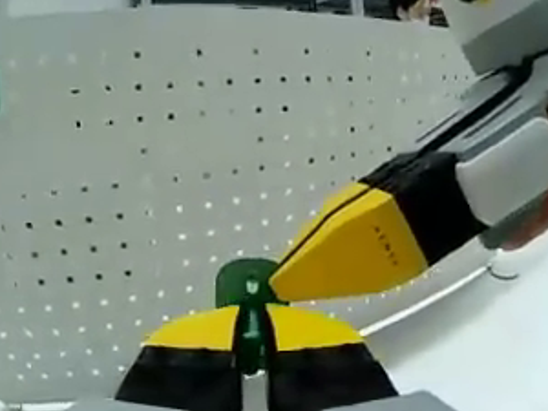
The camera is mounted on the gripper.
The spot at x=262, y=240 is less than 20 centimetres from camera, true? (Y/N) N
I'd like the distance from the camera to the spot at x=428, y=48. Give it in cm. 40.8 centimetres
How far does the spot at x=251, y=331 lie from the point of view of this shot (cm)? 11.5 centimetres
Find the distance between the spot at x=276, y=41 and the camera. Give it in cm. 32.2 centimetres
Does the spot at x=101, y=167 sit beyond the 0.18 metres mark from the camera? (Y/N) Y
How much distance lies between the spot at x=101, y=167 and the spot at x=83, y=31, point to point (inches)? 4.3 inches
